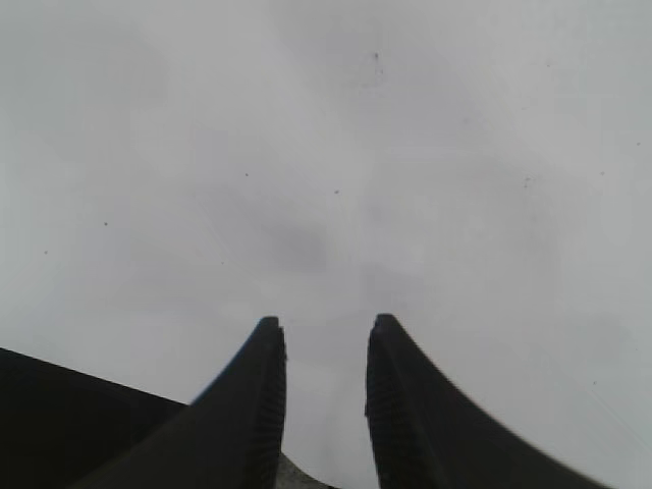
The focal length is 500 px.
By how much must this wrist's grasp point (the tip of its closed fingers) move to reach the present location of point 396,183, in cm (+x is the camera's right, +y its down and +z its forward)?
(3.0, -4.3, 9.1)

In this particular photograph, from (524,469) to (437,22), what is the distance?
0.165 metres

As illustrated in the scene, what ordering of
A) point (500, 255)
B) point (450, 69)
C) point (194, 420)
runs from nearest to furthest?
point (194, 420)
point (450, 69)
point (500, 255)

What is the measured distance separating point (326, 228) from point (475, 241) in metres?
0.066

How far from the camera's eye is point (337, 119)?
0.667 feet

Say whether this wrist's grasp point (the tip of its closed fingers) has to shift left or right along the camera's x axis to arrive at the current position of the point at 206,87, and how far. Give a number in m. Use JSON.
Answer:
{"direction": "left", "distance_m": 0.048}

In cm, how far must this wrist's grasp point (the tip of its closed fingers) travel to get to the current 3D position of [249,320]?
12.7

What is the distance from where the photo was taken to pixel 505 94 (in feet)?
0.645

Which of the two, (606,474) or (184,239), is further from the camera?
(606,474)

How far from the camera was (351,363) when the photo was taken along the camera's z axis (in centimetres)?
24.7

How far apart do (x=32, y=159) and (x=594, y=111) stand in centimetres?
23.2

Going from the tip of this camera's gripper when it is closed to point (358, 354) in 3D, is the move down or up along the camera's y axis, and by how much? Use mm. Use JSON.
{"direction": "down", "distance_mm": 38}

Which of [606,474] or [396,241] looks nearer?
[396,241]

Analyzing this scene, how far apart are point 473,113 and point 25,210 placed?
19.7cm

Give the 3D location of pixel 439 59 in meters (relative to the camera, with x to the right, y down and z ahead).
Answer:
(0.043, -0.064, 0.193)

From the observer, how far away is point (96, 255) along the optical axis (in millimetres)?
231

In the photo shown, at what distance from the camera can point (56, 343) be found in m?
0.251

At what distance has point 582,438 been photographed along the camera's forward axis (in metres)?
0.258

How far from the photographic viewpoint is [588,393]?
0.248 metres

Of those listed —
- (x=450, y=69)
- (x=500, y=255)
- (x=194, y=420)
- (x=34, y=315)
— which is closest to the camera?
(x=194, y=420)

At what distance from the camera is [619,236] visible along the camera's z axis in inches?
8.53

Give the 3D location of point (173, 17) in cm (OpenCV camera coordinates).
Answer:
(-5.9, -7.9, 19.1)

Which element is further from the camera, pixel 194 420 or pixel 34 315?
pixel 34 315

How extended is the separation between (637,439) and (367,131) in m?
0.211

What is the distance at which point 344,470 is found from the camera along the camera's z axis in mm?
273

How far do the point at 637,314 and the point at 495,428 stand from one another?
0.640 feet

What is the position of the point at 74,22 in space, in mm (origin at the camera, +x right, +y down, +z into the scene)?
(-97, -78, 194)
